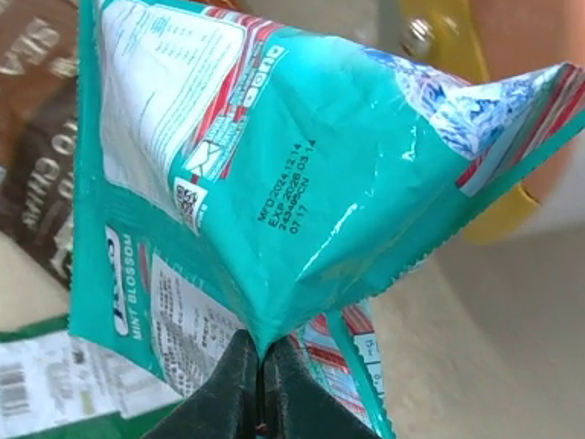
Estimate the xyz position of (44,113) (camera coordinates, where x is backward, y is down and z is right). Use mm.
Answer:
(-405, -71, -168)

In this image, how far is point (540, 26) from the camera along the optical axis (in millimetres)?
245

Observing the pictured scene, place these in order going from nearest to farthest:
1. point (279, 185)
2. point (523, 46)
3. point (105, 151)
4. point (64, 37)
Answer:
point (279, 185)
point (105, 151)
point (523, 46)
point (64, 37)

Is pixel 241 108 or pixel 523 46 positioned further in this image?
pixel 523 46

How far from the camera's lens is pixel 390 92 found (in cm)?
12.2

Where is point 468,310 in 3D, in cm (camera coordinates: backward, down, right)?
(-43.5, 6.6, 12.7)

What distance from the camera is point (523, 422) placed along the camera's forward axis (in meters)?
0.415

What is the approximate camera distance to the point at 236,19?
0.158 metres

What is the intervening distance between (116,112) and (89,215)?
5.7cm

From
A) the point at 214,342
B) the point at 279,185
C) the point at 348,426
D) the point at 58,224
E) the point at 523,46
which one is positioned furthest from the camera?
the point at 58,224

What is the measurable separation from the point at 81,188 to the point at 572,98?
6.53 inches

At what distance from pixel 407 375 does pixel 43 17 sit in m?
0.366

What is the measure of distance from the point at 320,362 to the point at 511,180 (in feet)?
0.208

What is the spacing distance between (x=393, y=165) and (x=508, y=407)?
35.8 centimetres

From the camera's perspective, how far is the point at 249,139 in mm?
137

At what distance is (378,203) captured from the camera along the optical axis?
11.7cm

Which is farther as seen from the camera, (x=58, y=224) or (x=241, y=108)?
(x=58, y=224)

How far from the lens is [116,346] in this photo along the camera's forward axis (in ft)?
0.745

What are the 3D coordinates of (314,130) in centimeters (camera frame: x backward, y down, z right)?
(-12.8, -1.8, 0.4)

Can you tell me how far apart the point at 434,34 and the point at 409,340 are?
0.208m

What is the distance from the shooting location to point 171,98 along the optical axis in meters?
0.155

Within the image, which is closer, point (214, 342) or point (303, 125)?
point (303, 125)

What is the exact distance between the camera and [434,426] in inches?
16.20
